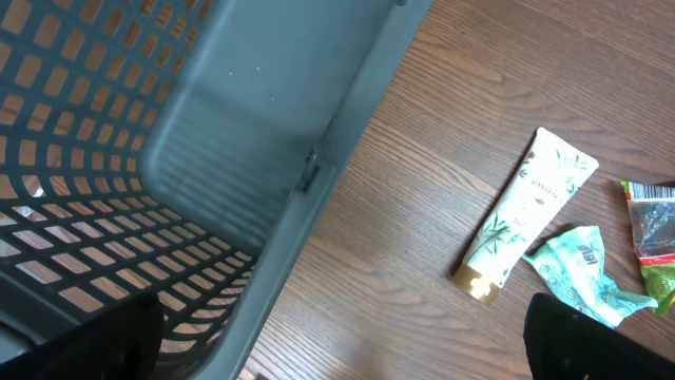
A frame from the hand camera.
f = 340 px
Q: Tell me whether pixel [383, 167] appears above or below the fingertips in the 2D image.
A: above
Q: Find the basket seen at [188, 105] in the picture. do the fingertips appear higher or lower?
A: lower
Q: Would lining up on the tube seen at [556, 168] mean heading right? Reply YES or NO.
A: YES
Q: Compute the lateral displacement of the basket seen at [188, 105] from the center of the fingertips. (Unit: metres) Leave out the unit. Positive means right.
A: -0.206
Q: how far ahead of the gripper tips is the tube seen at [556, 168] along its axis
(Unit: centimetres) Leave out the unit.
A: 29.2
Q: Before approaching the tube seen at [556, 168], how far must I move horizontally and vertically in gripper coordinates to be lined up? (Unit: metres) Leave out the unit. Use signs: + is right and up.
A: [0.249, -0.076]
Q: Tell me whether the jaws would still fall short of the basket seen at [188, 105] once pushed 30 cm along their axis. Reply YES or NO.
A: YES
